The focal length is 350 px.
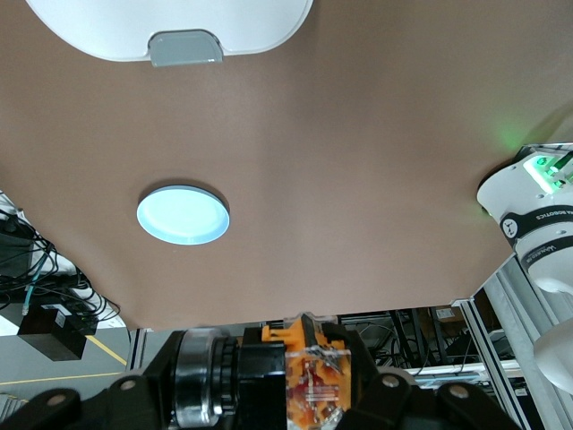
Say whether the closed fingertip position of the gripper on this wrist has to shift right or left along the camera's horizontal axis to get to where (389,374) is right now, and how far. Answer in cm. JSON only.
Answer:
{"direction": "right", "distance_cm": 4.4}

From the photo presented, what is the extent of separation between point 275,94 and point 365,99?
0.145 meters

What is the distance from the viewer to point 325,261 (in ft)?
3.061

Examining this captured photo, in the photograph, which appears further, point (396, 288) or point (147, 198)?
point (396, 288)

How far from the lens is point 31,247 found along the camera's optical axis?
76.0cm

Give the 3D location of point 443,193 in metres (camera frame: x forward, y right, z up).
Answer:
(0.754, 0.339, 0.049)

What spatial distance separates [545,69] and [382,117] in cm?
25.6

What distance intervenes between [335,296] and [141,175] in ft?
2.358

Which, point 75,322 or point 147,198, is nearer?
point 147,198

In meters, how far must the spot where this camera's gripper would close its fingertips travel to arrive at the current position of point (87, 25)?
0.301

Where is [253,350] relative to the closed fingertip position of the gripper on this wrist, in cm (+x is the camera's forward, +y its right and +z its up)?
(-3.7, -0.2, 1.0)

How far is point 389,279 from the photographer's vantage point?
105.8 cm

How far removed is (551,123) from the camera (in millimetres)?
623

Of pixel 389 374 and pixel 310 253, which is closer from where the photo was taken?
pixel 389 374

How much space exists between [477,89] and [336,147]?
0.244 meters

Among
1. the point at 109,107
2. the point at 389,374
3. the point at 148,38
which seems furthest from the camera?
the point at 109,107

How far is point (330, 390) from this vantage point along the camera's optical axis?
12.4 centimetres

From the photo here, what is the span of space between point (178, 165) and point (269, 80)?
0.232 meters

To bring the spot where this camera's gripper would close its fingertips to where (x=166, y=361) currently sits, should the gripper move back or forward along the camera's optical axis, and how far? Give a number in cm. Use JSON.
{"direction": "back", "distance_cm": 3.7}

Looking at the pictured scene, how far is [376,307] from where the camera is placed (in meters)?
1.219

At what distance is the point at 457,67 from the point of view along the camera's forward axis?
0.521 m

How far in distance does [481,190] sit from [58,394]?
802 mm

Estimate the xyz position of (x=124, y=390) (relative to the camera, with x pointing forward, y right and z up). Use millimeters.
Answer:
(107, -51, -54)

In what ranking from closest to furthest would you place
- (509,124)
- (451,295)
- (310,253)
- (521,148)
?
(509,124), (521,148), (310,253), (451,295)

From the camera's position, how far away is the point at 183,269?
0.904 meters

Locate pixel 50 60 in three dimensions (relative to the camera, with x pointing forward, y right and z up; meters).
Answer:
(0.460, -0.319, 0.209)

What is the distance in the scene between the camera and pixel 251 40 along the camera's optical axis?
0.312 meters
